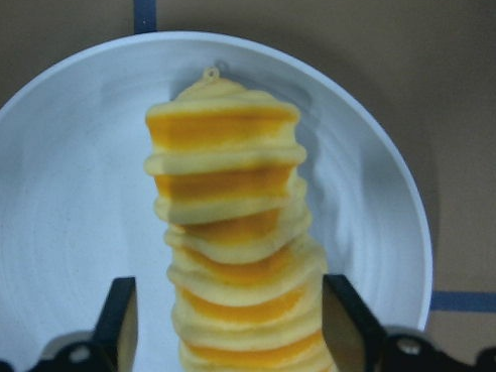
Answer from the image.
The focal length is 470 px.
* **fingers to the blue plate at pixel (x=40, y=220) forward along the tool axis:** 61 mm
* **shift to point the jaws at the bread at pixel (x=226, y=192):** left by 0 mm, then up by 34 mm
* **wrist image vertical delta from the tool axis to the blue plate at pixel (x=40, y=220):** up by 9 mm
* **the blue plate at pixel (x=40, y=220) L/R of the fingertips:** left
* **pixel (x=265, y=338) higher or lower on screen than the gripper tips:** lower
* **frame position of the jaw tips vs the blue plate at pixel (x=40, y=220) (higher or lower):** lower
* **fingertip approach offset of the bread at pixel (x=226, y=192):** 12 mm
